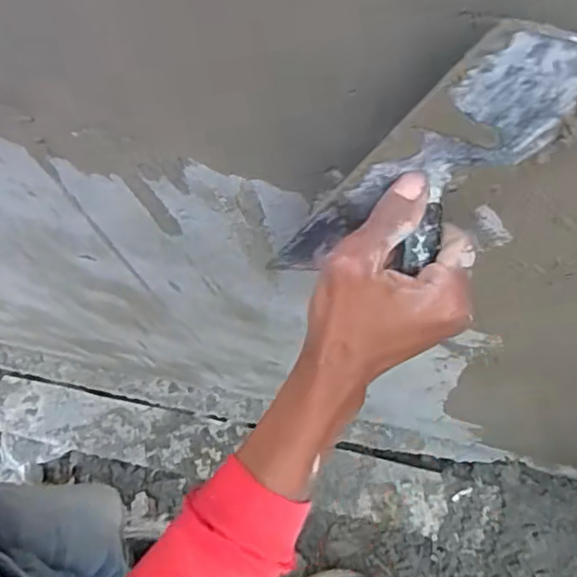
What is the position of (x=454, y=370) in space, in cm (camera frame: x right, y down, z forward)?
(21.3, 10.1, 73.7)

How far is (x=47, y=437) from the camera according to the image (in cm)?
148.9

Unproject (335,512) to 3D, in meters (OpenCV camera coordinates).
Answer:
(0.110, 0.473, 1.301)

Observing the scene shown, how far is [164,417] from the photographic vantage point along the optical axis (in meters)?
1.391

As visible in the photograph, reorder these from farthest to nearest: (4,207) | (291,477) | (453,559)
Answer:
1. (453,559)
2. (4,207)
3. (291,477)

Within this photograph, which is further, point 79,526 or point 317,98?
point 79,526

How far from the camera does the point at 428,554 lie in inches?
47.56

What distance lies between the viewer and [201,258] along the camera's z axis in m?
0.619

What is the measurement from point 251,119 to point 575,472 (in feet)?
3.575

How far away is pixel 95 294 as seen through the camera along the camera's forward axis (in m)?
0.830

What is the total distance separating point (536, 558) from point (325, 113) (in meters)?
1.087

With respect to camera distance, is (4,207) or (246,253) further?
(4,207)

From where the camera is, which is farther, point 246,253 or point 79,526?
point 79,526

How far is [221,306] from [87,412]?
858mm

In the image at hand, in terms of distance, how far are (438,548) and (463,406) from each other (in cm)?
47.2

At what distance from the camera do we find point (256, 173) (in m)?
0.435

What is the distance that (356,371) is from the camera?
359 millimetres

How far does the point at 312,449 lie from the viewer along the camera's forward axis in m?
0.360

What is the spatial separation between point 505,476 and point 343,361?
100.1 centimetres

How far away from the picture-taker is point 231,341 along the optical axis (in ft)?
2.878

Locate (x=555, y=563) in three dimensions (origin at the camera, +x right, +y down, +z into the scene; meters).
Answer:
(0.518, 0.524, 1.127)

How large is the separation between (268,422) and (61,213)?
14.24 inches

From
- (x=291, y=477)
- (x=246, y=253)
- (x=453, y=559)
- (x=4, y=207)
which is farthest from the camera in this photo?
(x=453, y=559)
